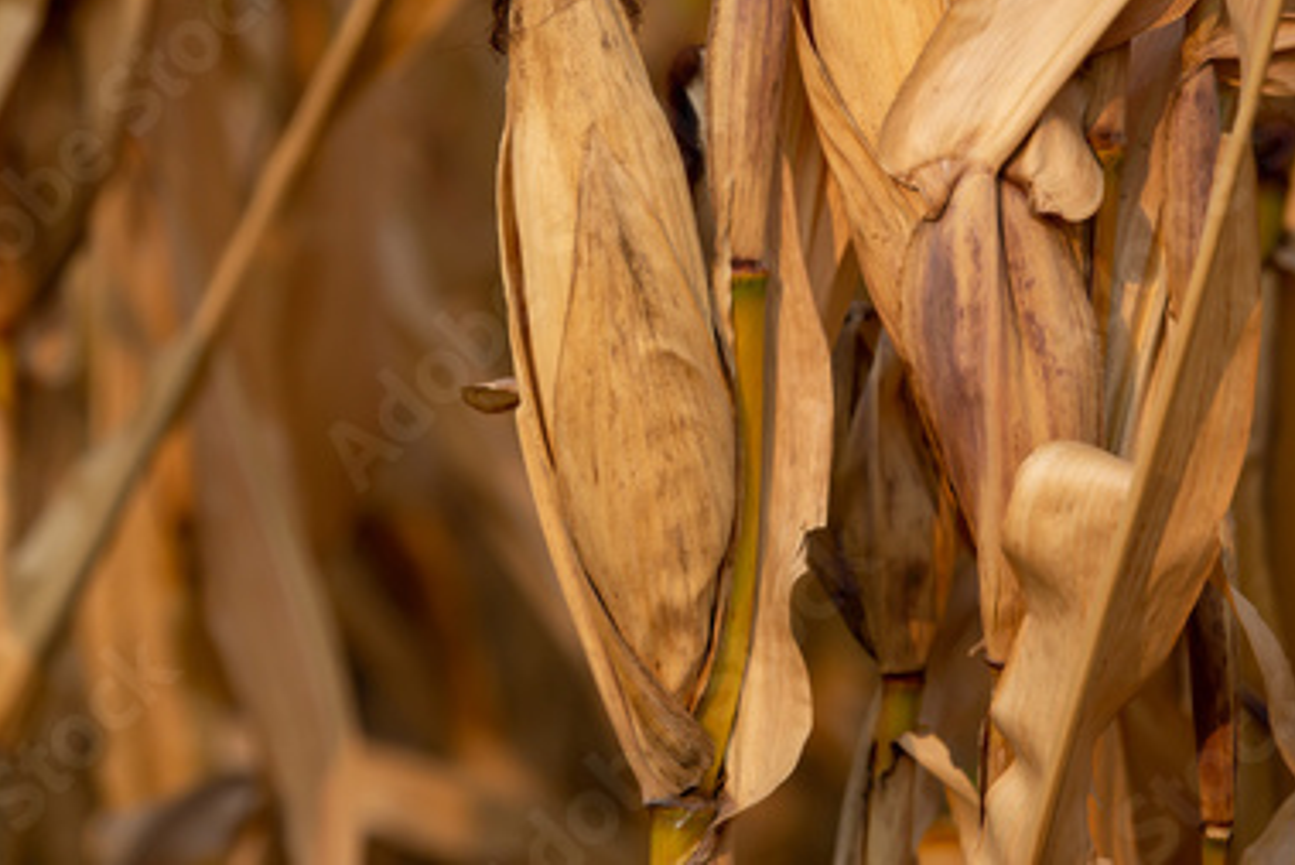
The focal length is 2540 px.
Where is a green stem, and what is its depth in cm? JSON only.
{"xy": [743, 565], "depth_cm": 66.6}
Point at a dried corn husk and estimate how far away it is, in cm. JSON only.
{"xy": [609, 343], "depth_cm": 65.1}
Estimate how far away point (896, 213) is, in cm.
67.5
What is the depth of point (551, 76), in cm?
66.7
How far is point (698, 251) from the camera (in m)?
0.669
